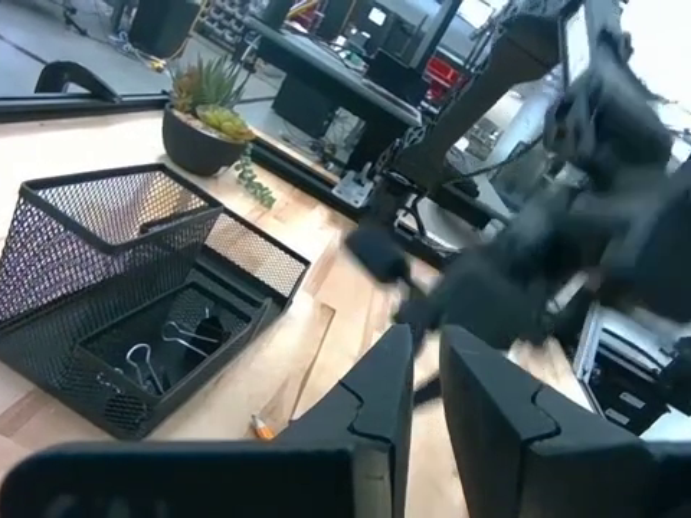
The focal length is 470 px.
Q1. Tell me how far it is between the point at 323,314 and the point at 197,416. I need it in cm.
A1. 19.2 cm

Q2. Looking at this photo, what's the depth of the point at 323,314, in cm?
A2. 47.0 cm

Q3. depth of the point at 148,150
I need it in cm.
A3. 57.4 cm

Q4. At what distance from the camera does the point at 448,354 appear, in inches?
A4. 3.7 in

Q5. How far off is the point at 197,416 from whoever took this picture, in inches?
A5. 11.6 in

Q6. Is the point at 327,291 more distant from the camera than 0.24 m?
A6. yes

